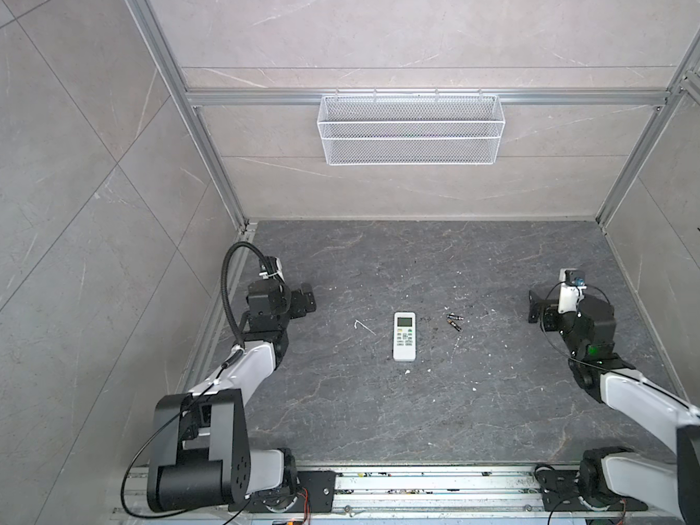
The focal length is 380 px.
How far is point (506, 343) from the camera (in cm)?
96.1
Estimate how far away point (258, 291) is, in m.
0.69
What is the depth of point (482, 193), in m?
1.20
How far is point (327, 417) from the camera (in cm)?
84.5
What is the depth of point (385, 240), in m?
1.18
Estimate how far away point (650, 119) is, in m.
1.00
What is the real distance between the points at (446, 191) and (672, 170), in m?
0.59
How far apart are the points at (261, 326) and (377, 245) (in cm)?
52.1
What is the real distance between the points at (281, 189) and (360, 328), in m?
0.50
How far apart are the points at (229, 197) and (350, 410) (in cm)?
73.7
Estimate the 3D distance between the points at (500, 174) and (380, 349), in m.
0.61
